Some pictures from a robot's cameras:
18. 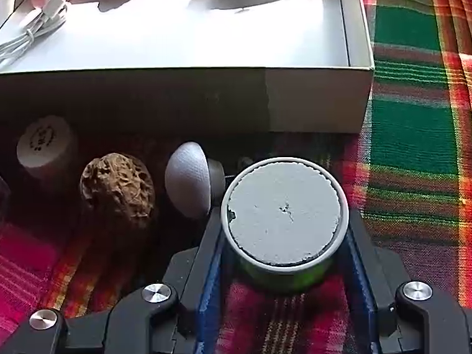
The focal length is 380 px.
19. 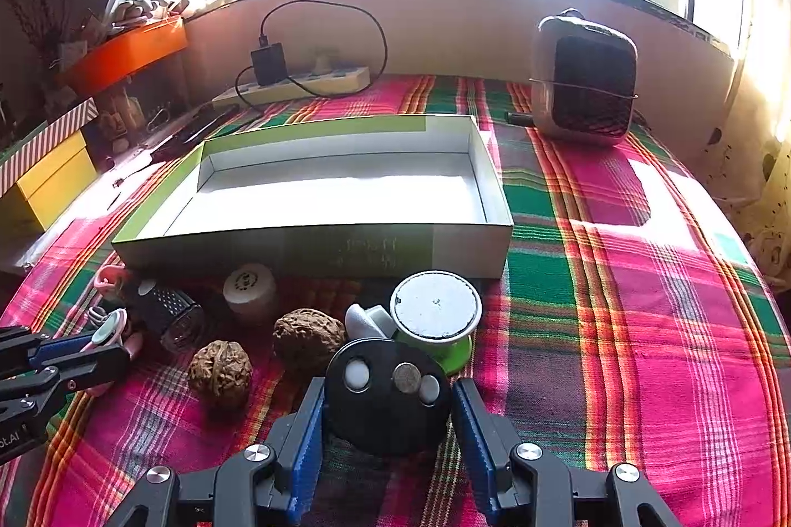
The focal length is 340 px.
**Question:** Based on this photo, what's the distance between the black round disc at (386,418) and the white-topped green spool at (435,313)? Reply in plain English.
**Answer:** approx 1.7 inches

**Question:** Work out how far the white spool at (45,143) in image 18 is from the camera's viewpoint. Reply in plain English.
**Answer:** Somewhere near 5.2 inches.

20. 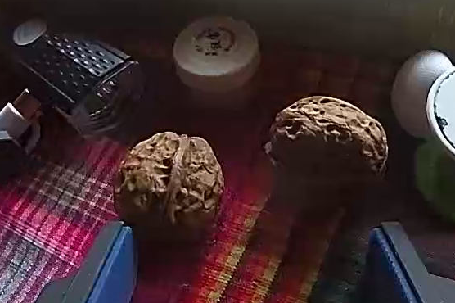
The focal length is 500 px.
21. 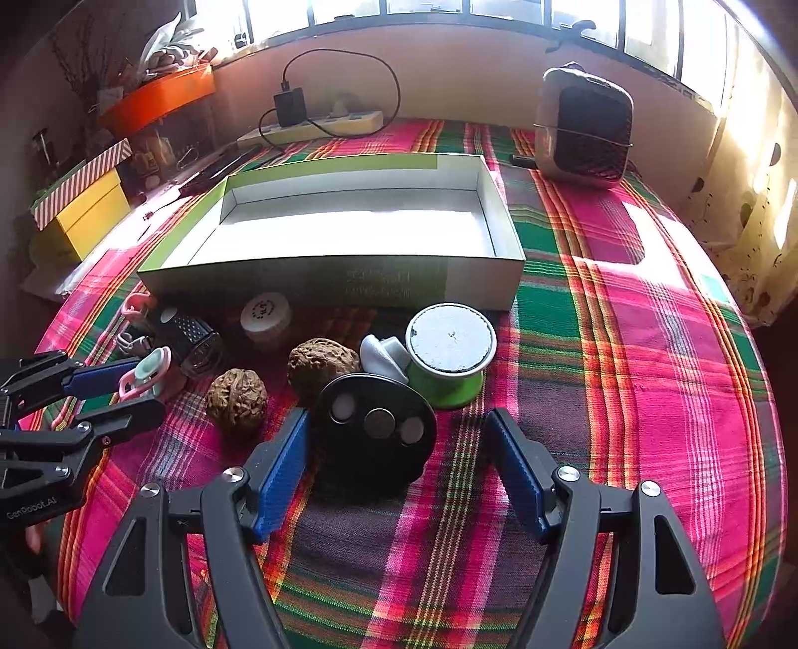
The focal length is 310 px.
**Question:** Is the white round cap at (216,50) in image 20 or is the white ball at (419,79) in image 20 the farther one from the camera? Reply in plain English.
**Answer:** The white round cap is further.

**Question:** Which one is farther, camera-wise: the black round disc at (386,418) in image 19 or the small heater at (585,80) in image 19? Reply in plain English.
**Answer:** That would be the small heater.

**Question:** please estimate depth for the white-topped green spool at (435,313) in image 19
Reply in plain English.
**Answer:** Roughly 4.9 inches from the viewpoint.

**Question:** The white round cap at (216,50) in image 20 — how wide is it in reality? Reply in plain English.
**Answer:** Probably around 1.0 inches.

